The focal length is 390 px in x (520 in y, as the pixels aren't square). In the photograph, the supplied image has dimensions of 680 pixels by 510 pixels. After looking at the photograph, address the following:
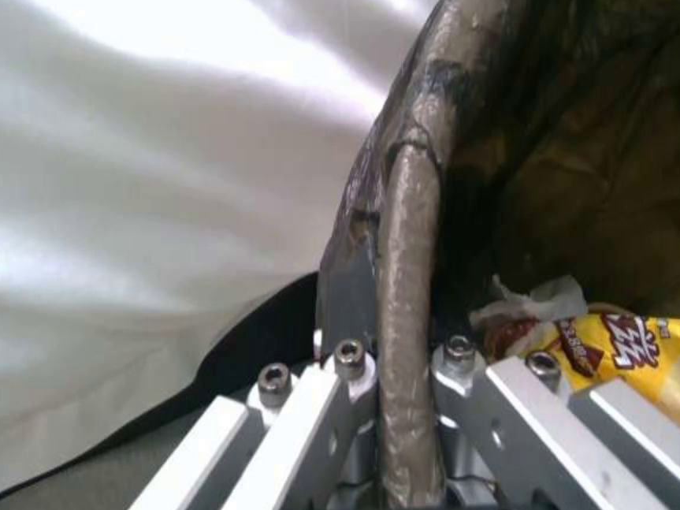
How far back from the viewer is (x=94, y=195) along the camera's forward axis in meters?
0.186

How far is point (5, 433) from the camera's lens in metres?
0.236

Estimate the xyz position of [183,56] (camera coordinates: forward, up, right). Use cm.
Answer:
(17.4, 6.8, -7.1)

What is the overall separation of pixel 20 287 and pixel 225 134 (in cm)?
11.5

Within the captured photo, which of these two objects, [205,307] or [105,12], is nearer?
[105,12]

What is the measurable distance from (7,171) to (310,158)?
138mm

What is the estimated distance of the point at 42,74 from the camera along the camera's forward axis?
0.159m

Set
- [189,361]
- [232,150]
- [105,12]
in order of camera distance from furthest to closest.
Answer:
[189,361], [232,150], [105,12]

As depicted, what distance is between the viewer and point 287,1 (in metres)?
0.182

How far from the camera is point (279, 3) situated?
181 millimetres

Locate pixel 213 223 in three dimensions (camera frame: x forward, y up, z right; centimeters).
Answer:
(21.3, 1.3, -6.9)

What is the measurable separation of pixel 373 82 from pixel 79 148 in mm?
145

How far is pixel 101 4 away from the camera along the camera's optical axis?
15.6cm

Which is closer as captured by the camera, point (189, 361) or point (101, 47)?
point (101, 47)

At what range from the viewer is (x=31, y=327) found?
7.94 inches

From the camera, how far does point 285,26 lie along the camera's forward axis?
185 mm

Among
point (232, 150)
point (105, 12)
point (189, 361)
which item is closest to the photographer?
point (105, 12)

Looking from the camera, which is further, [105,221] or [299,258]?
[299,258]

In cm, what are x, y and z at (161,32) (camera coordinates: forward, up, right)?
(16.7, 7.3, -7.8)

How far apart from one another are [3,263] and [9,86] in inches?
2.59

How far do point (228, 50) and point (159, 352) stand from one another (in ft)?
0.545

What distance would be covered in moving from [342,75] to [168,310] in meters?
0.144

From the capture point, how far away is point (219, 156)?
19.7cm
